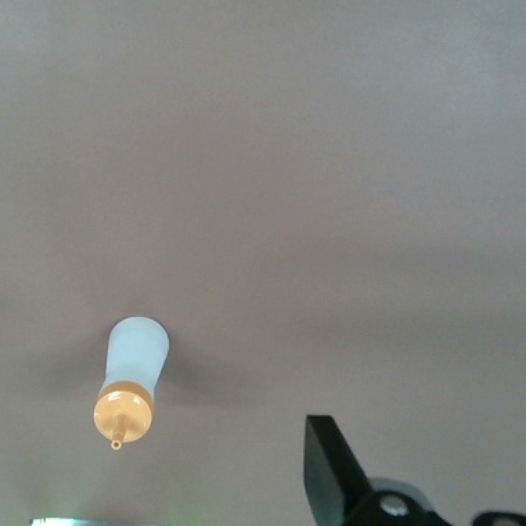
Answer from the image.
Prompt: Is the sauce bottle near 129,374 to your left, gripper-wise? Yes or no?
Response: yes

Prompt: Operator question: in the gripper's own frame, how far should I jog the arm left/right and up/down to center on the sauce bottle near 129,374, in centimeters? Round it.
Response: 4 cm to the left and 12 cm down

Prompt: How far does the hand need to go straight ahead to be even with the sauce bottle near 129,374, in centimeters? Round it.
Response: 34 cm

